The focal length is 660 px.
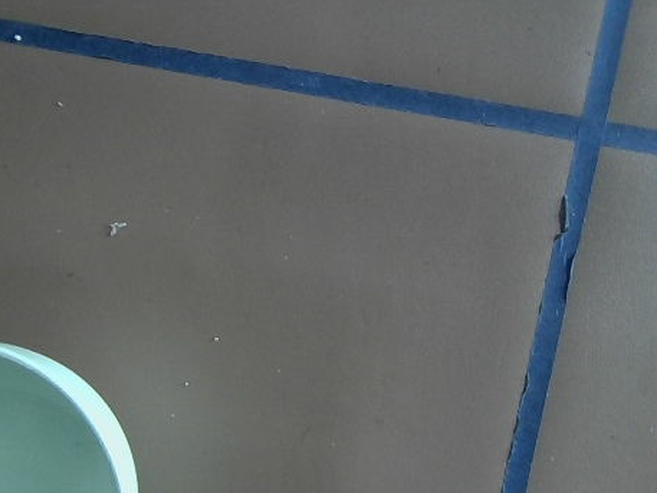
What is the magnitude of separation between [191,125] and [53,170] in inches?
2.56

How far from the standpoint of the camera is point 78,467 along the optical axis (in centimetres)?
28.4

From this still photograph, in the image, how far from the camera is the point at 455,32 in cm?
28.0

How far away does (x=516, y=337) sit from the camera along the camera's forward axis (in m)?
0.282

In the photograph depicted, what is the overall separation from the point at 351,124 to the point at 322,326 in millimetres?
88

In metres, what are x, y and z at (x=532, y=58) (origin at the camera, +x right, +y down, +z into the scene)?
(0.084, -0.078, 0.278)

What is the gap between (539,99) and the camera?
27.9 cm

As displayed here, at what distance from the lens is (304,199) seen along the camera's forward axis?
0.938ft

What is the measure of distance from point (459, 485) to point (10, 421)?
0.196m

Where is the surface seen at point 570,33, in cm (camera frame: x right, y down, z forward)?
(9.9, -8.8, 27.7)

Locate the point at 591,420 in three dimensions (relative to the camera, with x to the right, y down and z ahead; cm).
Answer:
(11.1, 7.3, 28.0)

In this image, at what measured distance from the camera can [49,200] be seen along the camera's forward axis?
0.293 meters

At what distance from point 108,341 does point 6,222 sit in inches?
2.77

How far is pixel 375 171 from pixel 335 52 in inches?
2.10

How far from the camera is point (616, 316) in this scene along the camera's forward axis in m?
0.279

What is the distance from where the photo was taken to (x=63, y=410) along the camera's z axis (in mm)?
283

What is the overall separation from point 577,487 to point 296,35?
0.226 m

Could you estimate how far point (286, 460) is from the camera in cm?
28.9
